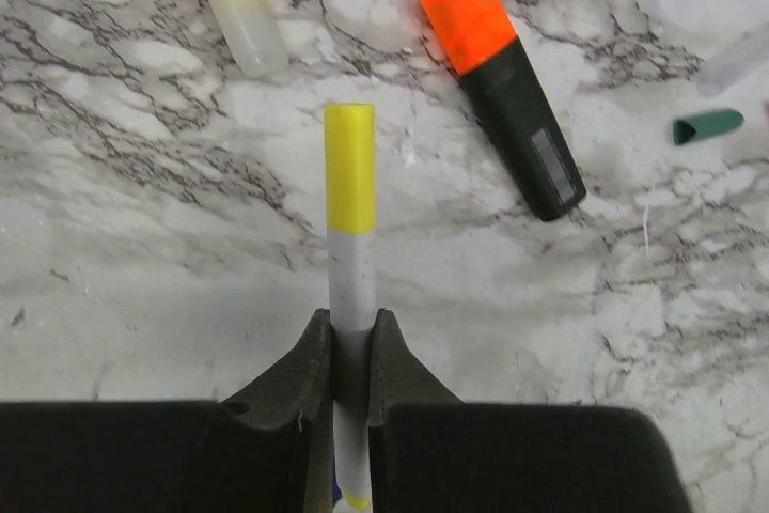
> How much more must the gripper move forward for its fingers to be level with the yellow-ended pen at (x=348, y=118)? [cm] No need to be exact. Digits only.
1
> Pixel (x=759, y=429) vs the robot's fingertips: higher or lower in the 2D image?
lower
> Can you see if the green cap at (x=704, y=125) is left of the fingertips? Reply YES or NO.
NO
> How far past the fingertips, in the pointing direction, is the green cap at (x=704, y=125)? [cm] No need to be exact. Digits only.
10
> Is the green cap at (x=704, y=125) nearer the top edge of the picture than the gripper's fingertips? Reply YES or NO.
YES
